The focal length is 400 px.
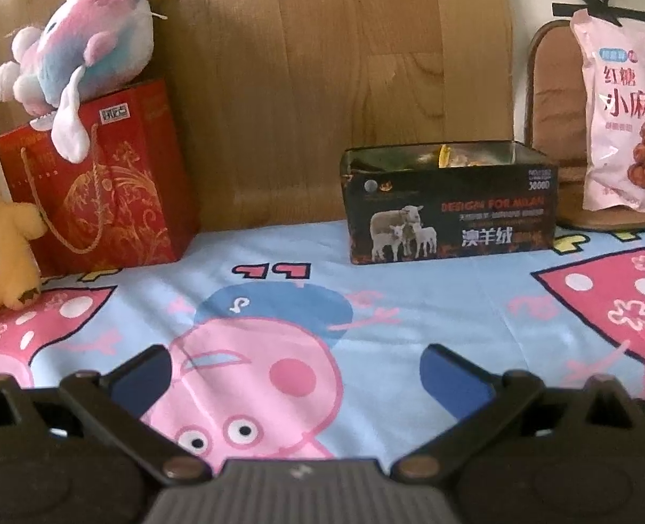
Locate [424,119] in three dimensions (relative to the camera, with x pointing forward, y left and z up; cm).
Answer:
(44.1, -12.2, 16.9)

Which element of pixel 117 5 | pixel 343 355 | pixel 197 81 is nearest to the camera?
pixel 343 355

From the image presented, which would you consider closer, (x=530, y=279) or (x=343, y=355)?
(x=343, y=355)

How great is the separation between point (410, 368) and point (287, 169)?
31.6 cm

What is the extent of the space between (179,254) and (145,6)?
0.28 meters

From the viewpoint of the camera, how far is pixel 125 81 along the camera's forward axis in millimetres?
346

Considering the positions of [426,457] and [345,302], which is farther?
[345,302]

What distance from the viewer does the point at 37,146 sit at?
334mm

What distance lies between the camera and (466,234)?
335 mm

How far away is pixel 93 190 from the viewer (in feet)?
1.20

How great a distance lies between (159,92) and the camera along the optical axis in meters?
0.39

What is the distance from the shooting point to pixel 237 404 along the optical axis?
0.22 metres

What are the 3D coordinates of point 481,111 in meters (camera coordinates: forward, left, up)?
(0.432, -0.195, 0.181)

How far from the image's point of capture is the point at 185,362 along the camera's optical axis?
0.26 metres

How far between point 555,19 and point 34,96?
615mm

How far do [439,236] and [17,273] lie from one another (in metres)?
0.44

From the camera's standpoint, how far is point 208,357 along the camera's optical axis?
0.26 m

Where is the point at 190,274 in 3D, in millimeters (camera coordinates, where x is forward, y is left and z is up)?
(377, 130, -13)

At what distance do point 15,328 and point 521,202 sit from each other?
50.2 cm

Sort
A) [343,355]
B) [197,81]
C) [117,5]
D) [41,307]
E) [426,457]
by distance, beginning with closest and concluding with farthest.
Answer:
[426,457], [343,355], [117,5], [41,307], [197,81]

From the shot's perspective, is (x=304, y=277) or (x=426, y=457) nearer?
(x=426, y=457)

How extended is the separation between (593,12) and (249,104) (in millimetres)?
471

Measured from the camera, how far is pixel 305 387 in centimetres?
23.1
